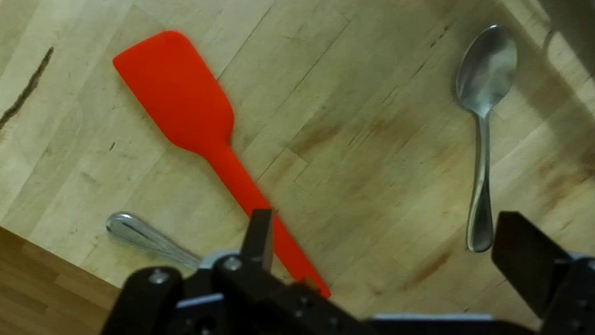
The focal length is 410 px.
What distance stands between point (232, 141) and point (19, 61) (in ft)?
0.505

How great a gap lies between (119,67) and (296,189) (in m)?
0.157

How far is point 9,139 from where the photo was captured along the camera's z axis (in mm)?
313

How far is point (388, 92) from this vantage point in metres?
0.304

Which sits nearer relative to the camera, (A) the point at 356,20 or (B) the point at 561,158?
(A) the point at 356,20

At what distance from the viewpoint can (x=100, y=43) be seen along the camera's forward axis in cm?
28.6

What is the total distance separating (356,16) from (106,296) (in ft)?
5.057

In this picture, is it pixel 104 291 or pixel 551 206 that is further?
pixel 104 291

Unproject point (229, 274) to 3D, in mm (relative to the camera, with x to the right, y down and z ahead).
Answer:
(-18, 29, 109)

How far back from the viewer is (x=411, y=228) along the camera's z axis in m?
0.354

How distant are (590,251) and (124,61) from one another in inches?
16.50

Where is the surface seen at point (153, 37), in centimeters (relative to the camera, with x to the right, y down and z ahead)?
(-9.7, -8.7, 28.1)

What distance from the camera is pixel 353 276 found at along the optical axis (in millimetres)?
375

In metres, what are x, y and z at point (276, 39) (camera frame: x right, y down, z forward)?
(-0.014, -0.088, 0.287)

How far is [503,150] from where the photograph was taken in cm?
32.6

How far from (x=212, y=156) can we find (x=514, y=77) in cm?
22.4

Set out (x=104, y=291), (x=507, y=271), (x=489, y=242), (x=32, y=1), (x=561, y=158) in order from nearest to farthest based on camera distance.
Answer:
(x=507, y=271), (x=32, y=1), (x=561, y=158), (x=489, y=242), (x=104, y=291)

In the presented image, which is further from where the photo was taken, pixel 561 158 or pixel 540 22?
pixel 561 158

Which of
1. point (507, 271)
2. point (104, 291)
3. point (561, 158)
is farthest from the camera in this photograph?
point (104, 291)

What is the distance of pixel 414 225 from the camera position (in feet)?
1.159

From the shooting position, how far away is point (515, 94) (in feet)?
1.004

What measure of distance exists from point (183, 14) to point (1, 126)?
0.531ft

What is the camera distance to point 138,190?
33.3cm
